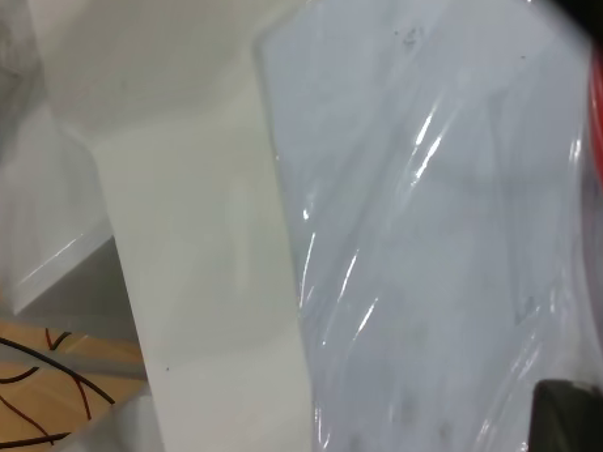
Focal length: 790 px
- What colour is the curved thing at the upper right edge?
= The curved thing at the upper right edge is red.
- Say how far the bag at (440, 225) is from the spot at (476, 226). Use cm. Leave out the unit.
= 1.6
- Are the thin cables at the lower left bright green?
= No, they're black and dark red
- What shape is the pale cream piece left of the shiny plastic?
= A long, flat strip
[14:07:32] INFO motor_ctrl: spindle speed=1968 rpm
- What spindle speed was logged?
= 1968 rpm
